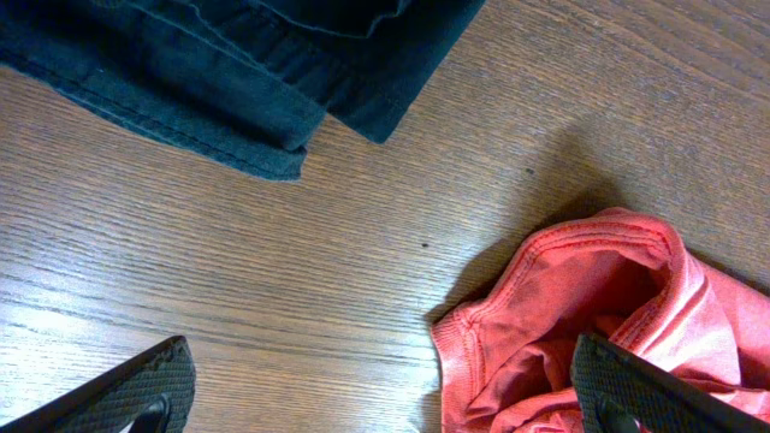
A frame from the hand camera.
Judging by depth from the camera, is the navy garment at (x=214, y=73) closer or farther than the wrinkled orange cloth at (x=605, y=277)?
closer
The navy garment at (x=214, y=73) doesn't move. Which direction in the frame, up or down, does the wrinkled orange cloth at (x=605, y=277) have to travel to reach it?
up
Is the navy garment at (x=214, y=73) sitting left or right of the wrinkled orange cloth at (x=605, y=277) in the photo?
left
